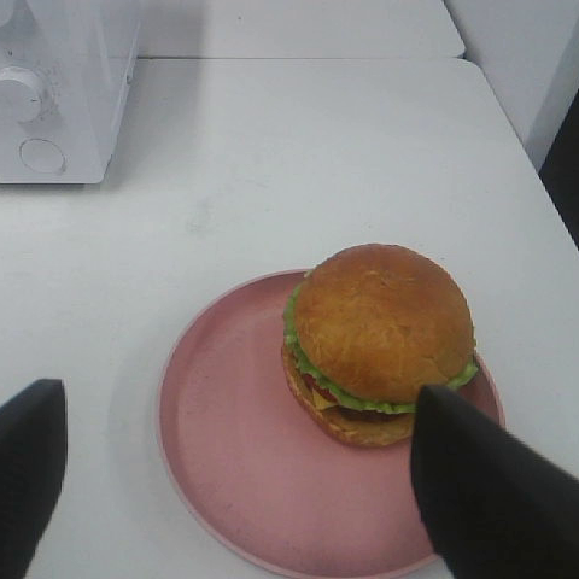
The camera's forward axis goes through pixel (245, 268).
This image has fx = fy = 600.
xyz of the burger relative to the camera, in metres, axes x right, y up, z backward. 0.072, -0.040, -0.322
